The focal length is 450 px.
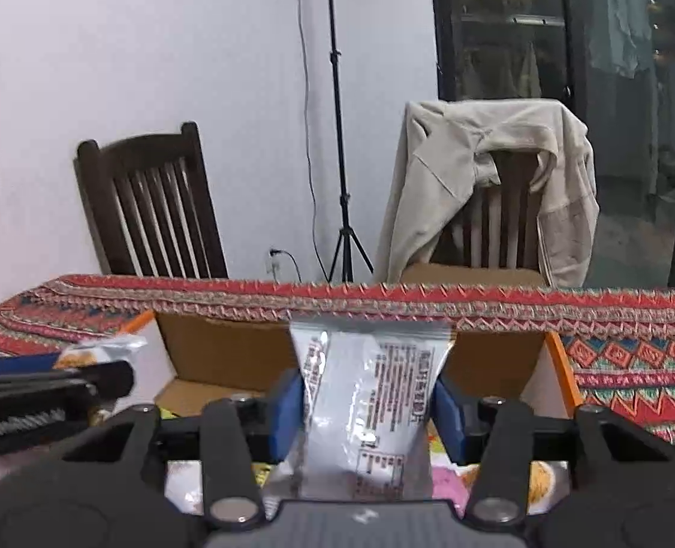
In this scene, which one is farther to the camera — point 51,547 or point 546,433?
point 546,433

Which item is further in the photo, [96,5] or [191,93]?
[191,93]

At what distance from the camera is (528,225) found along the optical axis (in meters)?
1.063

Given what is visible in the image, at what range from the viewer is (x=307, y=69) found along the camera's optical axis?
1.533m

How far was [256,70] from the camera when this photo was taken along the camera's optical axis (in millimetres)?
1334

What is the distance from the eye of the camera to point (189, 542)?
1.86 inches

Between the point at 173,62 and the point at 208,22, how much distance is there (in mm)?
222

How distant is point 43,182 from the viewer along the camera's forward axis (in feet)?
2.127

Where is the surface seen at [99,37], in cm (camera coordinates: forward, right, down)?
(72.2, -49.6, -48.1)

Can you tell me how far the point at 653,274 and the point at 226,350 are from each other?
211.4 cm

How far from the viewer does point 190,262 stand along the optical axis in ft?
3.413

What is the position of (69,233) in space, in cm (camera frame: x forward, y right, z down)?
(71.9, -50.2, -7.5)

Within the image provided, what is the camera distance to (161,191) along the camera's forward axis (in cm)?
94.6

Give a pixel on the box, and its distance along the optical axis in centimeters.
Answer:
(492, 357), 29.0 centimeters

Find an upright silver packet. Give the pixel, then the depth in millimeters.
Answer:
(369, 399), 124 millimeters

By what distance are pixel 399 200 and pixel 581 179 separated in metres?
0.472

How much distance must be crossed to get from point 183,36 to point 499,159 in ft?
2.866

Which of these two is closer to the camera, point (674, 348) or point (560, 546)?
point (560, 546)

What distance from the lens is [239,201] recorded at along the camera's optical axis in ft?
4.306
